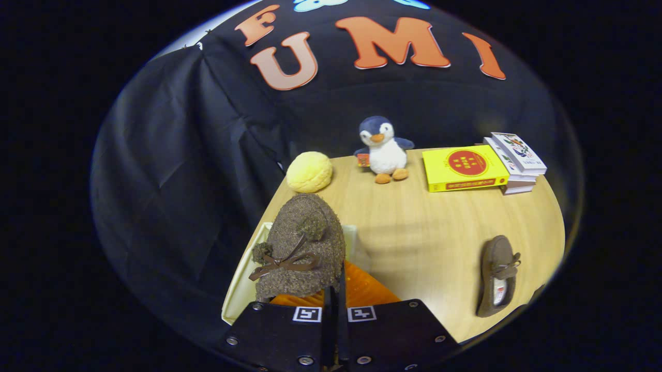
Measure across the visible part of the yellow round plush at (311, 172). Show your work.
Actual size ≈ 15.3 cm
Edge pixels: (287, 172), (332, 172)
Size in pixels = 332 − 287 = 45 px
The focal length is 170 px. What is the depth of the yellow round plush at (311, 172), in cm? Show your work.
Distance from the camera = focal length × actual size ÷ size in pixels = 170 × 15.3 ÷ 45 = 57.8 cm
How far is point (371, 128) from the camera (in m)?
0.435
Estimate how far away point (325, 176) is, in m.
0.554
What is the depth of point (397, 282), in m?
0.303
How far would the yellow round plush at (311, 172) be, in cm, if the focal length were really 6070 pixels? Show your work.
Distance from the camera = focal length × actual size ÷ size in pixels = 6070 × 15.3 ÷ 45 = 2063.8 cm
